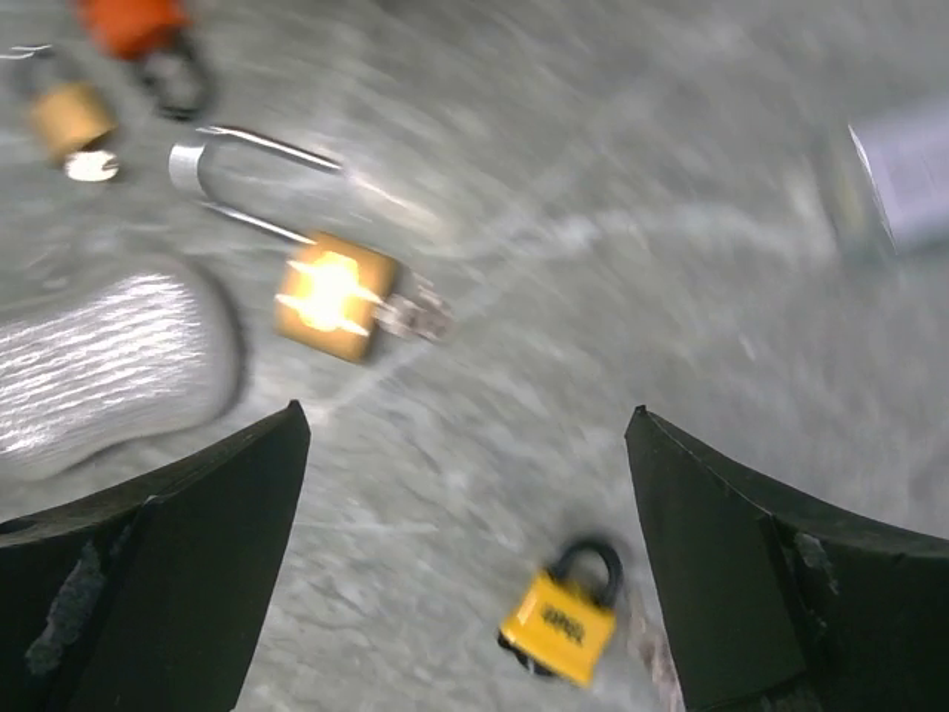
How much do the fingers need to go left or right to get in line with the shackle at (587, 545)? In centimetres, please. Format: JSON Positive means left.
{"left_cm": -5.7}
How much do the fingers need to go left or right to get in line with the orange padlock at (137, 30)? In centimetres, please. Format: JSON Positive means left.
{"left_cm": 17.0}
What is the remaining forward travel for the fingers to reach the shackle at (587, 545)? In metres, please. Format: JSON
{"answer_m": 0.033}
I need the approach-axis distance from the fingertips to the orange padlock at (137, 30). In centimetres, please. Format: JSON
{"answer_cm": 22.4}
